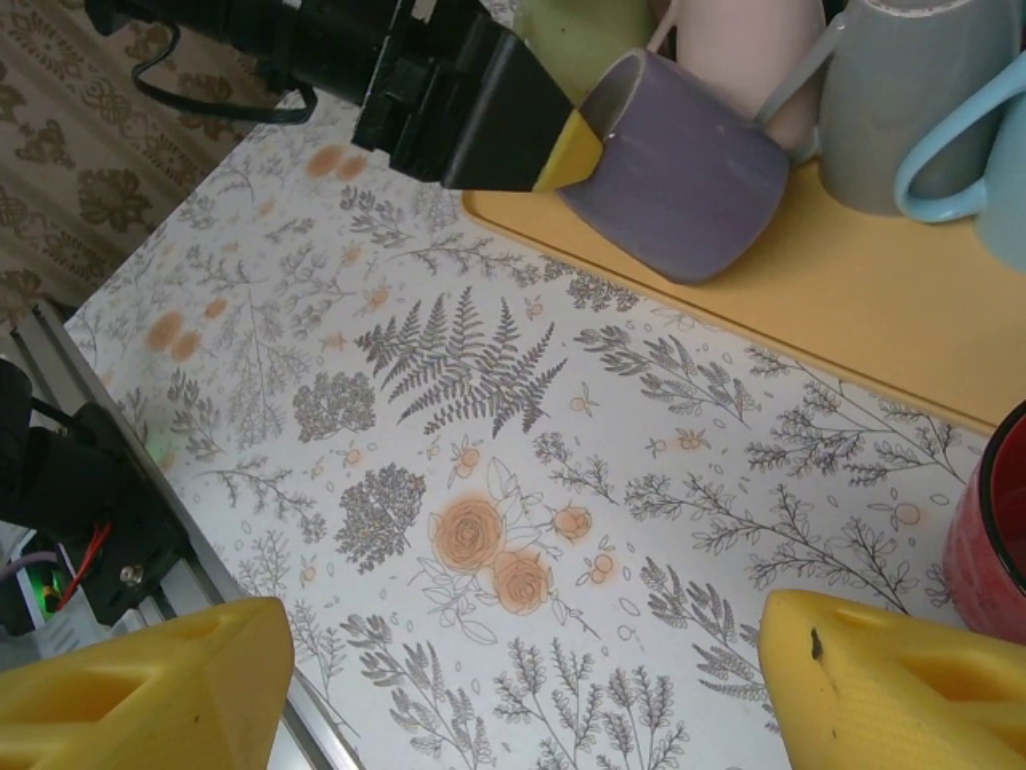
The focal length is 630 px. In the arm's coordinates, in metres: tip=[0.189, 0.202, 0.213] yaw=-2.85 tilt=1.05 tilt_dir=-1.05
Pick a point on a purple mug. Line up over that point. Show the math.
Purple mug: pixel (685, 185)
Spot straight below the gripper: (707, 716)
Error right in the picture ≈ 0.038 m (measured parallel to the ground, though from here the point appears left of the landing spot)
Error up in the picture ≈ 0.206 m
Picture right, in the arm's axes = (cos(yaw), sin(yaw)) = (cos(-2.85), sin(-2.85)) = (-0.958, -0.287)
Picture up, in the arm's axes = (-sin(yaw), cos(yaw)) = (0.287, -0.958)
Move = error right * picture right + error up * picture up = 0.038 * (-0.958, -0.287) + 0.206 * (0.287, -0.958) = (0.023, -0.208) m
New position = tip + move = (0.189, 0.202) + (0.023, -0.208) = (0.212, -0.006) m
Distance to move = sqrt(0.023^2 + (-0.208)^2) = 0.209 m
Already lined up (within 0.02 m)? 0.209 >= 0.02, so no
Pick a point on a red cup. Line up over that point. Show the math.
Red cup: pixel (985, 549)
Spot straight below the gripper: (707, 716)
Error right in the picture ≈ 0.093 m
Error up in the picture ≈ 0.033 m
Picture right, in the arm's axes = (cos(yaw), sin(yaw)) = (cos(-2.85), sin(-2.85)) = (-0.958, -0.287)
Picture up, in the arm's axes = (-sin(yaw), cos(yaw)) = (0.287, -0.958)
Move = error right * picture right + error up * picture up = 0.093 * (-0.958, -0.287) + 0.033 * (0.287, -0.958) = (-0.080, -0.058) m
New position = tip + move = (0.189, 0.202) + (-0.080, -0.058) = (0.109, 0.144) m
Distance to move = sqrt((-0.080)^2 + (-0.058)^2) = 0.099 m
Already lined up (within 0.02 m)? 0.099 >= 0.02, so no
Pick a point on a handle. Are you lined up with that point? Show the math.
Handle: pixel (991, 100)
Spot straight below the gripper: (707, 716)
Error right in the picture ≈ 0.157 m
Error up in the picture ≈ 0.202 m
Picture right, in the arm's axes = (cos(yaw), sin(yaw)) = (cos(-2.85), sin(-2.85)) = (-0.958, -0.287)
Picture up, in the arm's axes = (-sin(yaw), cos(yaw)) = (0.287, -0.958)
Move = error right * picture right + error up * picture up = 0.157 * (-0.958, -0.287) + 0.202 * (0.287, -0.958) = (-0.092, -0.239) m
New position = tip + move = (0.189, 0.202) + (-0.092, -0.239) = (0.097, -0.037) m
Distance to move = sqrt((-0.092)^2 + (-0.239)^2) = 0.256 m
Lined up (within 0.02 m)? 0.256 >= 0.02, so no
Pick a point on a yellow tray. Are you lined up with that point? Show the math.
Yellow tray: pixel (900, 305)
Spot straight below the gripper: (707, 716)
Error right in the picture ≈ 0.121 m
Error up in the picture ≈ 0.167 m
Picture right, in the arm's axes = (cos(yaw), sin(yaw)) = (cos(-2.85), sin(-2.85)) = (-0.958, -0.287)
Picture up, in the arm's axes = (-sin(yaw), cos(yaw)) = (0.287, -0.958)
Move = error right * picture right + error up * picture up = 0.121 * (-0.958, -0.287) + 0.167 * (0.287, -0.958) = (-0.068, -0.195) m
New position = tip + move = (0.189, 0.202) + (-0.068, -0.195) = (0.121, 0.007) m
Distance to move = sqrt((-0.068)^2 + (-0.195)^2) = 0.207 m
Lined up (within 0.02 m)? 0.207 >= 0.02, so no
